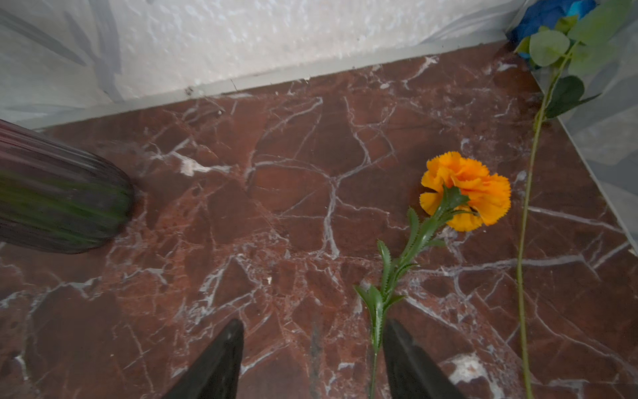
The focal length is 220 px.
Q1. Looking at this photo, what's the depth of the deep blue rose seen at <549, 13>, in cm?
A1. about 25.4 cm

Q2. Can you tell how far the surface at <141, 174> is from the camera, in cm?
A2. about 28.4 cm

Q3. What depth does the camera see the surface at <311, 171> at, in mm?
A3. about 263 mm

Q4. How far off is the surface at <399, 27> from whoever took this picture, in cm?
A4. about 30.9 cm

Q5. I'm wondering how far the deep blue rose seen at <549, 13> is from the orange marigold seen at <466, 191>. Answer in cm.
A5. about 24.0 cm

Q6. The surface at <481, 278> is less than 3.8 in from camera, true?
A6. no

